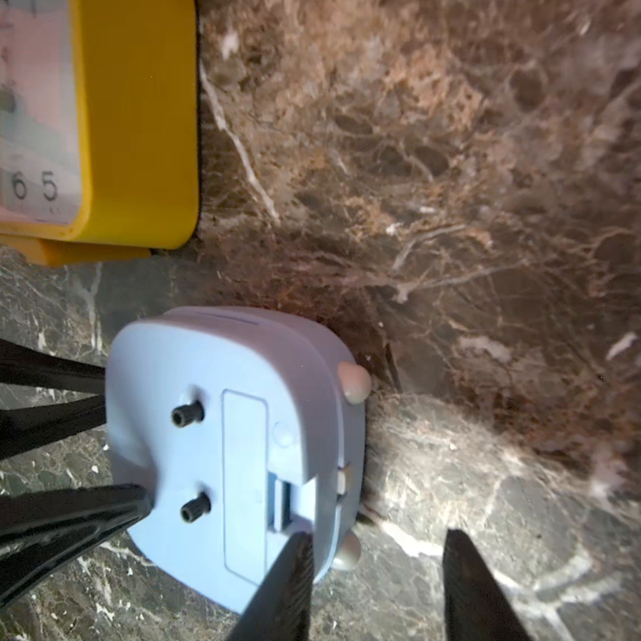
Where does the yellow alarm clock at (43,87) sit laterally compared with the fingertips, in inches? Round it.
5 to the left
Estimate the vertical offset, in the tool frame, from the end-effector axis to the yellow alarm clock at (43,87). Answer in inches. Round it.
4 up
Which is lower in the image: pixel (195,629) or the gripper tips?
pixel (195,629)
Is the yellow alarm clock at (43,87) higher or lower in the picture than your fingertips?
higher
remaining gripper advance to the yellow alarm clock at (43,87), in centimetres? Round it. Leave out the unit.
10
